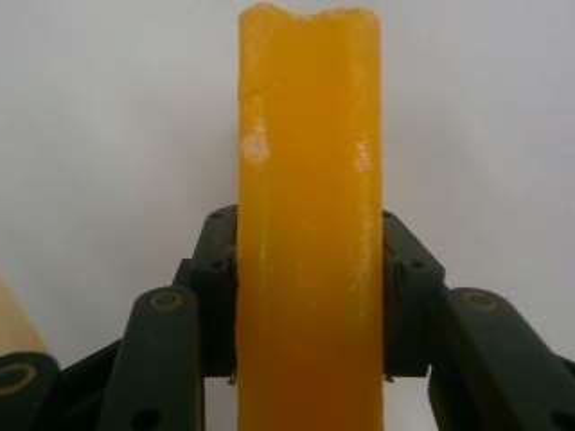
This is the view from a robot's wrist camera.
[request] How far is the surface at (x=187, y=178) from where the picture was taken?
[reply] 159 mm
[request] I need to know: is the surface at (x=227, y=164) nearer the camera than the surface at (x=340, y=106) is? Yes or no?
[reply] No
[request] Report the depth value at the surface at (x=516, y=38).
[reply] 168 mm
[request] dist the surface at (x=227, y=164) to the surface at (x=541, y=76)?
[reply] 135 mm
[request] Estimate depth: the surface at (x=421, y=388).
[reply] 155 mm
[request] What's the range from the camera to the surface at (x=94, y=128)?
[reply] 159 mm
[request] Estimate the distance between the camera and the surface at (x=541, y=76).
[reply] 167 mm
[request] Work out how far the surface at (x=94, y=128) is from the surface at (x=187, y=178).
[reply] 45 mm
